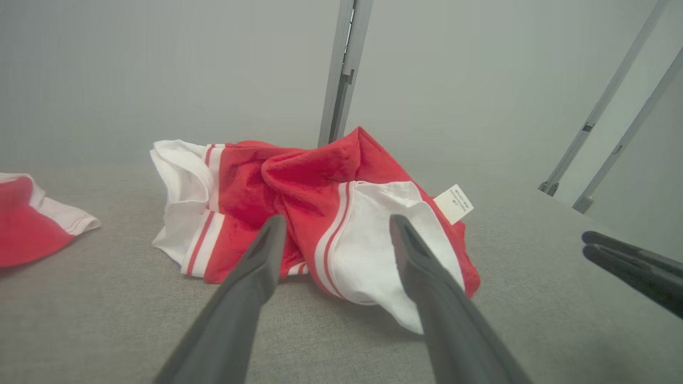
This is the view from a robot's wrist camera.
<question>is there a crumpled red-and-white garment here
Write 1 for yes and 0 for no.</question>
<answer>1</answer>
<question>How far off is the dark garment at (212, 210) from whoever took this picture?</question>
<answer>No dark garment visible</answer>
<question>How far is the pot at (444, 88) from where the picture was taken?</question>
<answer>Not in view</answer>
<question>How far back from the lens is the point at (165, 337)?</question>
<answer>160 millimetres</answer>
